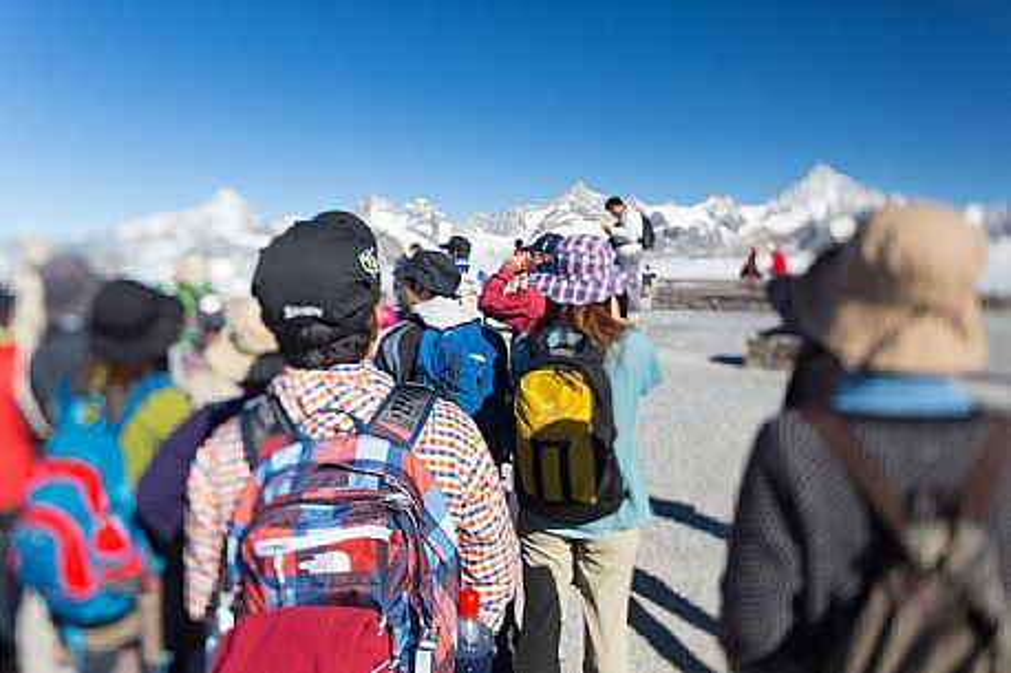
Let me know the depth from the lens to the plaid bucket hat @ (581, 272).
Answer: 2198 millimeters
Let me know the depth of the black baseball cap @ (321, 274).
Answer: 1470 millimeters
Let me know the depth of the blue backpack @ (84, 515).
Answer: 1690 millimeters
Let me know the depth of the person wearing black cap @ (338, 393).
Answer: 1498 millimeters
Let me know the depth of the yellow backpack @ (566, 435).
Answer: 2155 millimeters
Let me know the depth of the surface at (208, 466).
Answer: 1473 millimeters
